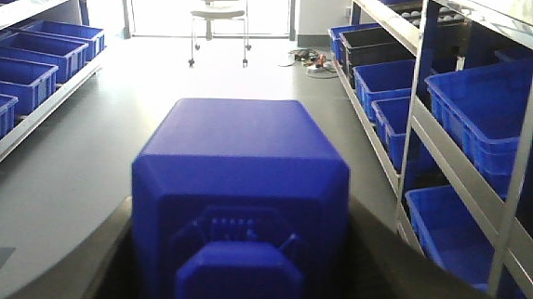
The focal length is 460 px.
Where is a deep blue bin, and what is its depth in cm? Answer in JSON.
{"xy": [218, 172], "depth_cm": 9.0}
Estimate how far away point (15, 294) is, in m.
0.077
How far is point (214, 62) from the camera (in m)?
3.867
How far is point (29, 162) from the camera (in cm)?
230.1
